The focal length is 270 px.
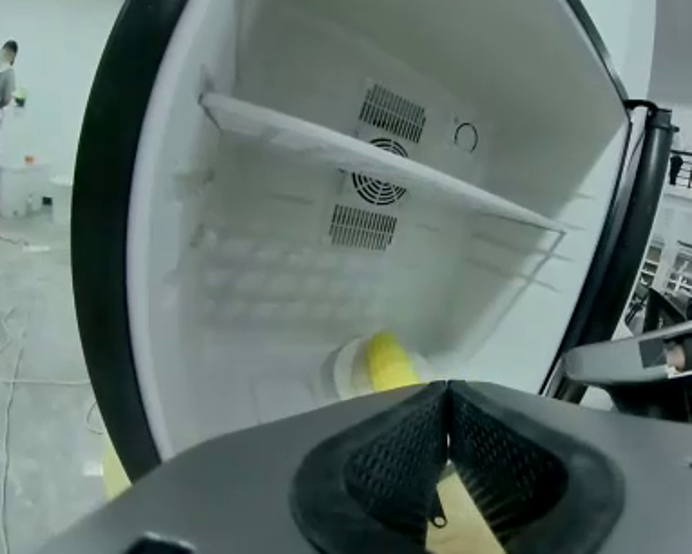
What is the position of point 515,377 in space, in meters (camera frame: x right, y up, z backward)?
(0.220, -0.146, -0.315)

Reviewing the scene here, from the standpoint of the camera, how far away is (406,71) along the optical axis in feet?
0.907

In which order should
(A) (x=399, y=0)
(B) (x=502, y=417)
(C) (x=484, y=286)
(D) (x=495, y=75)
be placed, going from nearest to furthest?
1. (B) (x=502, y=417)
2. (A) (x=399, y=0)
3. (D) (x=495, y=75)
4. (C) (x=484, y=286)

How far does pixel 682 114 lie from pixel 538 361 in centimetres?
565.1

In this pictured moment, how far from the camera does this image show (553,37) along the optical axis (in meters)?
0.126

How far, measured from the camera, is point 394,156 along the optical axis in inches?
5.59

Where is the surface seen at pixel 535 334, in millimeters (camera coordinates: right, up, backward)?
(235, -80, -290)

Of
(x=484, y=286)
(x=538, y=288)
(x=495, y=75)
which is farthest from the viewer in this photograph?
(x=484, y=286)

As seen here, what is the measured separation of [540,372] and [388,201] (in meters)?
0.298

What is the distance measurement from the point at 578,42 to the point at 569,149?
160mm

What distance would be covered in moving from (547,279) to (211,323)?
0.402 metres

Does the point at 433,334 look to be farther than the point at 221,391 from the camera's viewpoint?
Yes

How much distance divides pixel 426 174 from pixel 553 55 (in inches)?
7.10

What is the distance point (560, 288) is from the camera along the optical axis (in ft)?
0.850

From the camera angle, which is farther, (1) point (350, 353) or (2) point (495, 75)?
(1) point (350, 353)

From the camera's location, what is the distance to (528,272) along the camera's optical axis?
11.82 inches

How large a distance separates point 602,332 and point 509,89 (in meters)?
0.324

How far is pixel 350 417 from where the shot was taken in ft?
0.279

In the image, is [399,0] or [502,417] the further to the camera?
[399,0]

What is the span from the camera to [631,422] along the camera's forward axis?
0.144 feet

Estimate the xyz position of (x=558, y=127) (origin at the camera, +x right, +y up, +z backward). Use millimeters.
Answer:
(256, 192, -241)

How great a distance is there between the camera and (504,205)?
0.186 metres

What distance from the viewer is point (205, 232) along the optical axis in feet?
0.913
